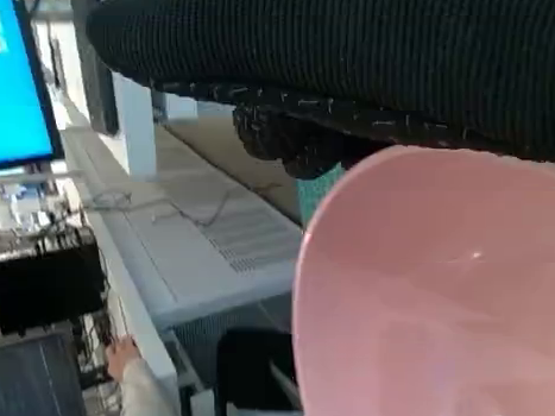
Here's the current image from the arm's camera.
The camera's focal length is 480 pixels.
Q: Estimate, in the real 3D scene, the distance from the spot at pixel x=464, y=269 to the glove at x=409, y=36. No need to be exact.
A: ~0.12m
Q: What's the depth of the glove at x=409, y=36 in this frame? No need to be exact.
A: ~0.06m
Q: Can you tell how far the spot at pixel x=429, y=256 is from the camera? No need to be exact.
A: ~0.16m
Q: Tell me the distance between the spot at pixel x=429, y=256 and the spot at pixel x=509, y=326. No need to be exact.
A: ~0.04m
Q: Can you tell how far the spot at pixel x=464, y=269 is from the camera? No need to be exact.
A: ~0.16m
